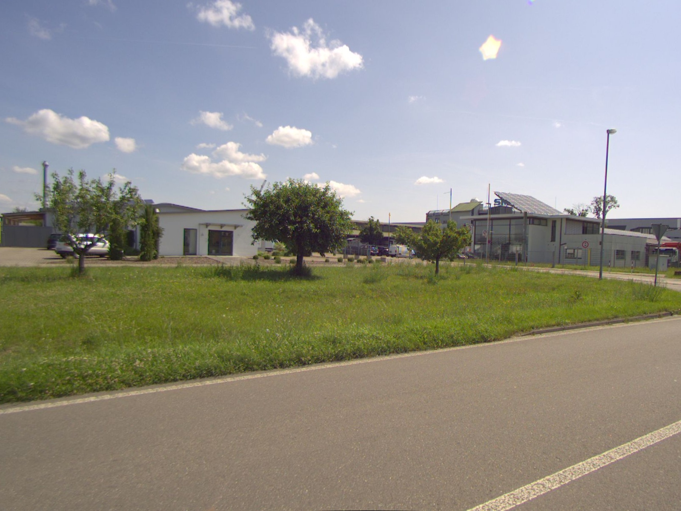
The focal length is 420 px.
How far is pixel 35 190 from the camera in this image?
1406 centimetres

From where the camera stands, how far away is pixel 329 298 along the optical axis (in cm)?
1447

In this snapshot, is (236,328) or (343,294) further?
(343,294)

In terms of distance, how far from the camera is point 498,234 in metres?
67.0

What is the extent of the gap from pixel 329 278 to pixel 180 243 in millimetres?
25706

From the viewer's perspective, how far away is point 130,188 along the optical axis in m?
14.9

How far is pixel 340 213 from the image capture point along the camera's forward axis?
18526mm

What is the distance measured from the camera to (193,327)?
8.49 m

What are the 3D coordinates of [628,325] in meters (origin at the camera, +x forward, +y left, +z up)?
(8.97, -6.46, -1.52)

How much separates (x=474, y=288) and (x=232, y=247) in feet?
93.4

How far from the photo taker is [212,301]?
39.9 ft

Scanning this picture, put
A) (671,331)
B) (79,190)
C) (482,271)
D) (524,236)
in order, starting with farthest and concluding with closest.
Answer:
(524,236)
(482,271)
(79,190)
(671,331)

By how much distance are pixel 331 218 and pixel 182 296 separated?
7.41 m

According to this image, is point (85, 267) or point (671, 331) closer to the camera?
point (671, 331)

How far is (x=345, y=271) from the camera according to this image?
66.2 ft

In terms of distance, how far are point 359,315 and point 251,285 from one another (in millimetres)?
4690

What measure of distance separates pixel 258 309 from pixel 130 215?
6362 mm

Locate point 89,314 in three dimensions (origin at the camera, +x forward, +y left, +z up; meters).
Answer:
(8.61, 4.92, -1.12)

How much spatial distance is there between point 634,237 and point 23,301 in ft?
222

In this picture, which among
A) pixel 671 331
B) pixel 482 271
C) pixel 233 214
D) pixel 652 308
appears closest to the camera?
pixel 671 331

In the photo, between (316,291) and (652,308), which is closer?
(652,308)

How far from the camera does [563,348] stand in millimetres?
6760

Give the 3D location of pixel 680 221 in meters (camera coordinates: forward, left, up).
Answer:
(30.28, -25.99, 2.51)
